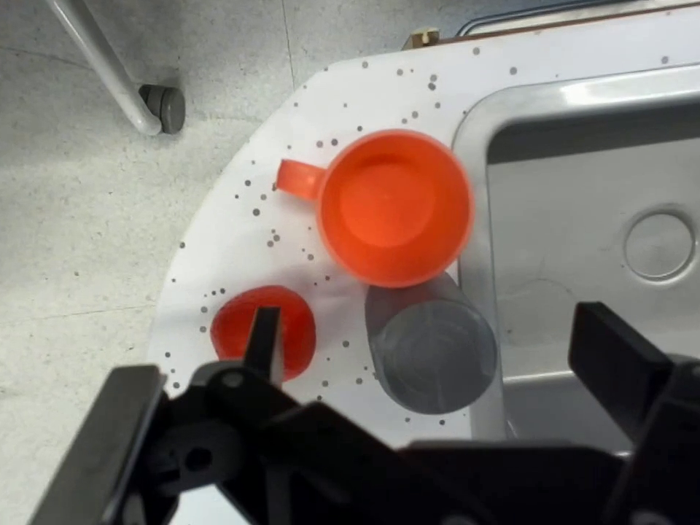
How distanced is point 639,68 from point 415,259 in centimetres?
12.2

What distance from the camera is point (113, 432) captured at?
8.9cm

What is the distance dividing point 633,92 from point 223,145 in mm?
642

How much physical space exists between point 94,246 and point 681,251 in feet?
2.530

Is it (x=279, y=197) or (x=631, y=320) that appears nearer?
(x=279, y=197)

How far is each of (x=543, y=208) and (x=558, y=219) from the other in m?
0.011

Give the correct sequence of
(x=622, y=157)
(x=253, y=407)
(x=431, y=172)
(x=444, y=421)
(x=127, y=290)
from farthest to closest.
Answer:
(x=127, y=290) → (x=622, y=157) → (x=444, y=421) → (x=431, y=172) → (x=253, y=407)

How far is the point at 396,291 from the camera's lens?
20.0 cm

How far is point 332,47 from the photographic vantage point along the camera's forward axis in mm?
754

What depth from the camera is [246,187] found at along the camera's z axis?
23.6 centimetres

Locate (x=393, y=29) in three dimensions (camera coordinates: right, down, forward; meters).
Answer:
(0.060, -0.325, 0.748)

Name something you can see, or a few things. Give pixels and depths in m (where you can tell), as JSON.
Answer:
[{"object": "red cup", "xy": [232, 331], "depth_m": 0.218}, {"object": "orange cup", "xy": [394, 208], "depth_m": 0.233}, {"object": "grey sink", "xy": [482, 219]}]

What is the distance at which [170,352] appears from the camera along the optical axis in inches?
9.86

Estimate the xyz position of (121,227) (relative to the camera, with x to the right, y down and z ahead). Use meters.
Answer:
(-0.348, -0.053, 0.808)

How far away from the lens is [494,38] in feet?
0.728

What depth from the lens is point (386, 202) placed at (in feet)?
0.764

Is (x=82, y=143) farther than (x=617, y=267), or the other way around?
(x=82, y=143)

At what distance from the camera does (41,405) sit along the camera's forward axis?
2.837ft
